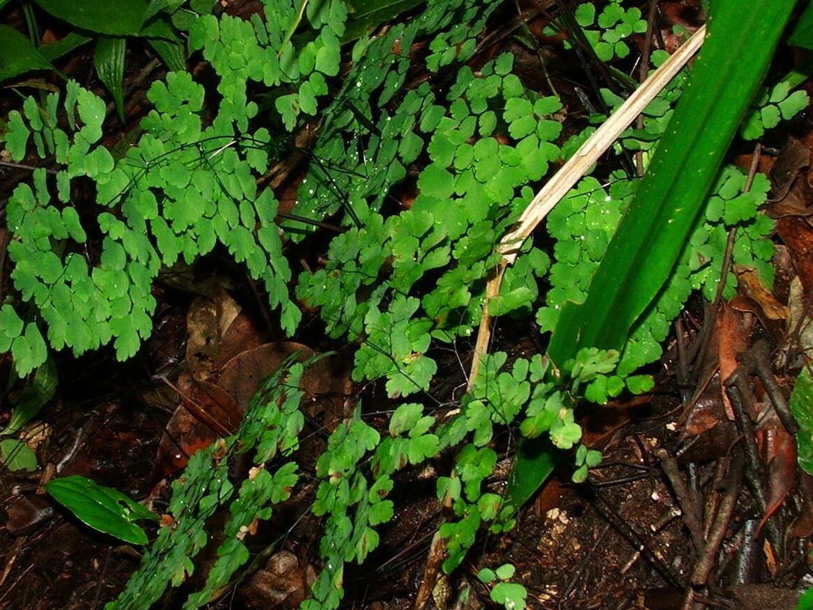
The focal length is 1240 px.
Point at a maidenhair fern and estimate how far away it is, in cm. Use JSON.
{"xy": [373, 265], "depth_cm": 63.1}
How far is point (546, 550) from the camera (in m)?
0.701
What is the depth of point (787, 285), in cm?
71.1
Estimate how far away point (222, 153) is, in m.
0.633
